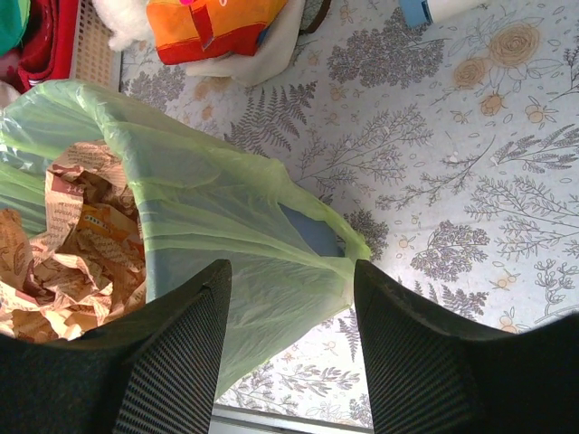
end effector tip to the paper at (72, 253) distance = 12.8 centimetres
